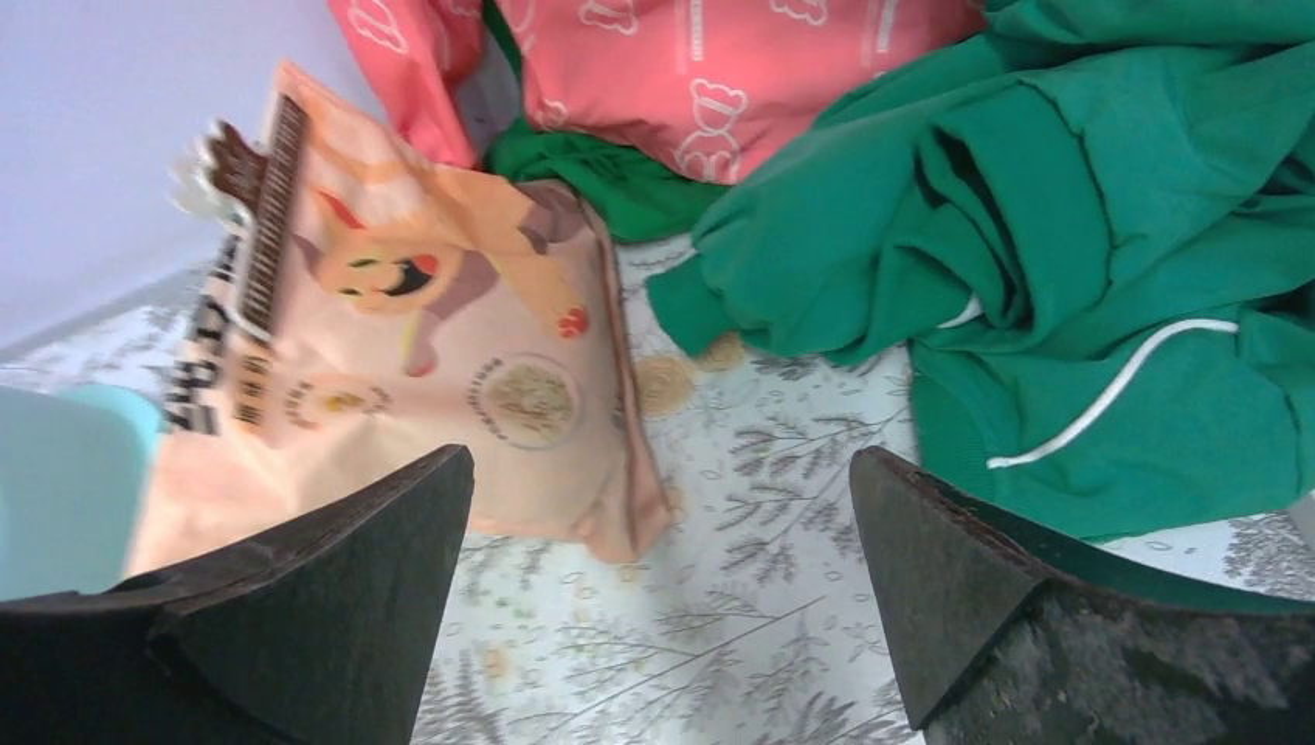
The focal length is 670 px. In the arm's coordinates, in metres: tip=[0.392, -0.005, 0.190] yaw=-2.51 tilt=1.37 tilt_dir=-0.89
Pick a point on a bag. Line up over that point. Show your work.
Bag: pixel (408, 329)
Spot straight below the gripper: (762, 603)
Offset right in the image ~ -0.136 m
Offset up in the image ~ 0.106 m
Image right, in the arm's axes = (cos(yaw), sin(yaw)) = (cos(-2.51), sin(-2.51)) = (-0.807, -0.590)
Image up, in the arm's axes = (-sin(yaw), cos(yaw)) = (0.590, -0.807)
Move = offset right * image right + offset up * image up = -0.136 * (-0.807, -0.590) + 0.106 * (0.590, -0.807) = (0.172, -0.005) m
New position = tip + move = (0.392, -0.005) + (0.172, -0.005) = (0.564, -0.010) m
Distance to move = sqrt(0.172**2 + (-0.005)**2) = 0.172 m
Lined up before moving (within 0.02 m)? 0.172 >= 0.02, so no
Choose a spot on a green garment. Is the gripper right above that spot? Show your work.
Green garment: pixel (1033, 213)
Spot straight below the gripper: (762, 603)
Offset right in the image ~ 0.125 m
Offset up in the image ~ 0.119 m
Image right, in the arm's axes = (cos(yaw), sin(yaw)) = (cos(-2.51), sin(-2.51)) = (-0.807, -0.590)
Image up, in the arm's axes = (-sin(yaw), cos(yaw)) = (0.590, -0.807)
Move = offset right * image right + offset up * image up = 0.125 * (-0.807, -0.590) + 0.119 * (0.590, -0.807) = (-0.031, -0.170) m
New position = tip + move = (0.392, -0.005) + (-0.031, -0.170) = (0.361, -0.175) m
Distance to move = sqrt((-0.031)**2 + (-0.170)**2) = 0.173 m
Lined up (within 0.02 m)? 0.173 >= 0.02, so no
